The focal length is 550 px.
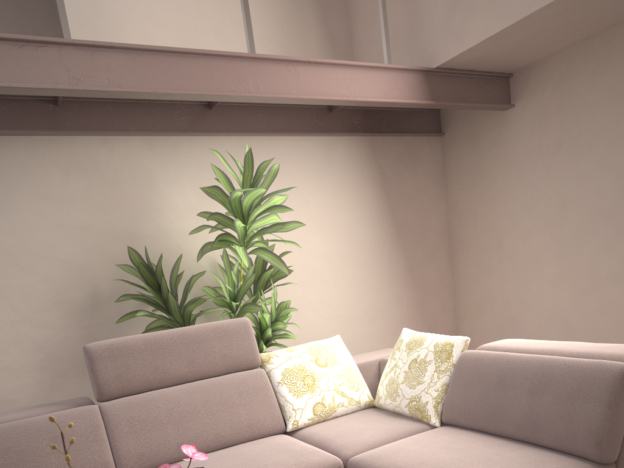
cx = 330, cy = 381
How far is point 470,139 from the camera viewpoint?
4111 mm

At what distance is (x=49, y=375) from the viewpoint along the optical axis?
123 inches

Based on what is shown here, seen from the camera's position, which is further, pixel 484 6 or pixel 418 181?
pixel 418 181

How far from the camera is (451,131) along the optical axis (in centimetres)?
425

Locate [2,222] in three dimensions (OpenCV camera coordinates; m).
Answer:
(-1.75, -0.85, 2.94)

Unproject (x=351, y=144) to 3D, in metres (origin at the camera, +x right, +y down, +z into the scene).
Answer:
(0.15, -1.70, 3.96)

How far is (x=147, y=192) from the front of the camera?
329cm

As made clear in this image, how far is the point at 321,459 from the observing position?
2239mm

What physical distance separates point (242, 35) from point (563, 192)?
90.9 inches

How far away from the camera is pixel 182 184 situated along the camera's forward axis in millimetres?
3395

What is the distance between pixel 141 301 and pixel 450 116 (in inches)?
110

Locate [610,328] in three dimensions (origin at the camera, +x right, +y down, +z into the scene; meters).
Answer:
(1.76, -0.34, 3.48)

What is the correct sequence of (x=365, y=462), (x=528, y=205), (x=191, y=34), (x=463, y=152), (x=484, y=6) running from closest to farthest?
(x=365, y=462) → (x=484, y=6) → (x=191, y=34) → (x=528, y=205) → (x=463, y=152)

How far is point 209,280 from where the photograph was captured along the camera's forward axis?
354 cm

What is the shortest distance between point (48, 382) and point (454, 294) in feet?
10.2

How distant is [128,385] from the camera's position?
244cm

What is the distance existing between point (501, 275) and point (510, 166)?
0.76 m

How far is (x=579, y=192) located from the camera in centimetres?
346

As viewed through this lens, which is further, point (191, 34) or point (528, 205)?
point (528, 205)

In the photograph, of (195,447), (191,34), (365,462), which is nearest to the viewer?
(195,447)

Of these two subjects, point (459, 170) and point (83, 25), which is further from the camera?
point (459, 170)

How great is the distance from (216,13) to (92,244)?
1687 mm

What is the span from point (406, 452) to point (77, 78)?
216 centimetres
